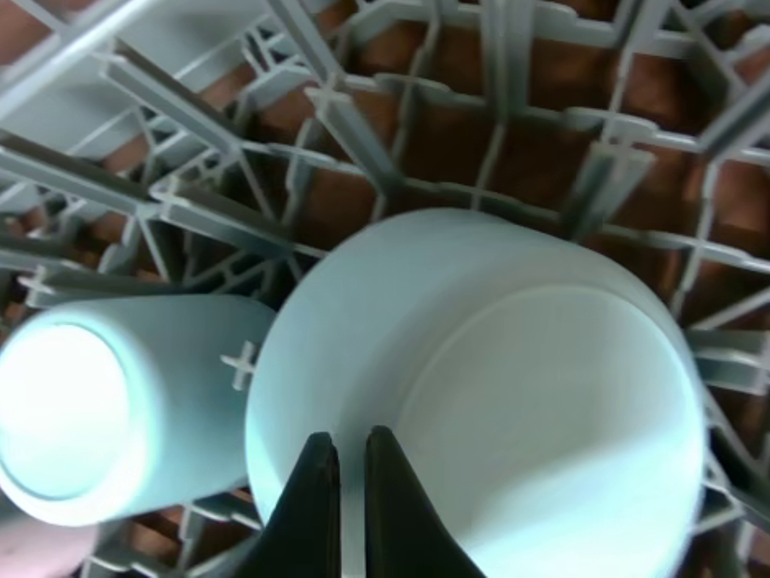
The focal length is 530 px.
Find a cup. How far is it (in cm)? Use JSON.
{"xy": [112, 416], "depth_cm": 12.9}
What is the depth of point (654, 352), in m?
0.11
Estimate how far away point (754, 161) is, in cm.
18.3
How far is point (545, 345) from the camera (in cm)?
10.4
